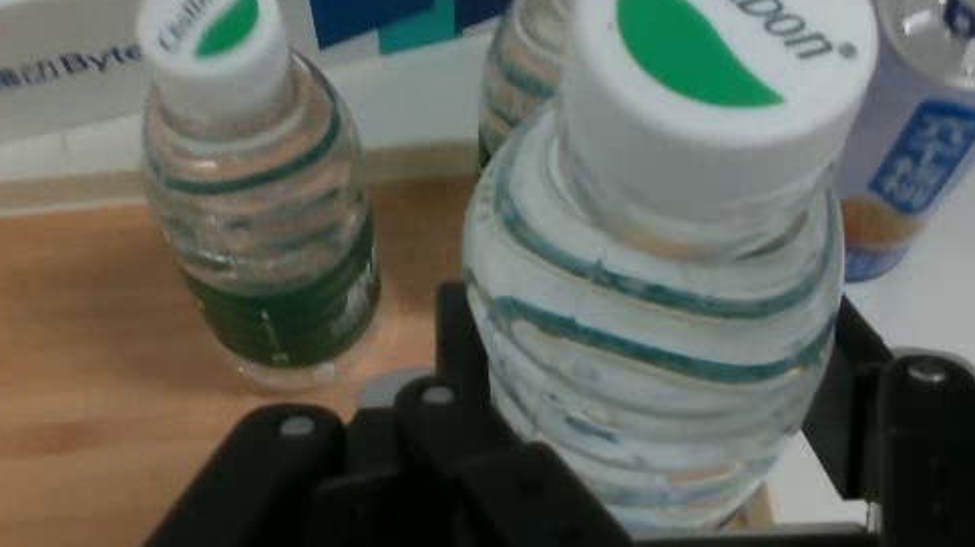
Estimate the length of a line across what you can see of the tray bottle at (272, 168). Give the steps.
True span: about 5.9 cm
Edges: (145, 186), (362, 156)
Apparent span = sqrt((362 - 145)^2 + (186 - 156)^2) = 219 px
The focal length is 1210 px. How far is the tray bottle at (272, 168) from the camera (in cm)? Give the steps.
Distance = focal length * true span / apparent span = 1210 * 5.9 / 219 = 32.6 cm
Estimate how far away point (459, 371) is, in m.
0.16
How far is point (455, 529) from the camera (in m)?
0.12
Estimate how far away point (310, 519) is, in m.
0.13
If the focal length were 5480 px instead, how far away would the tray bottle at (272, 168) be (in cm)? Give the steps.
Distance = focal length * true span / apparent span = 5480 * 5.9 / 219 = 147.6 cm
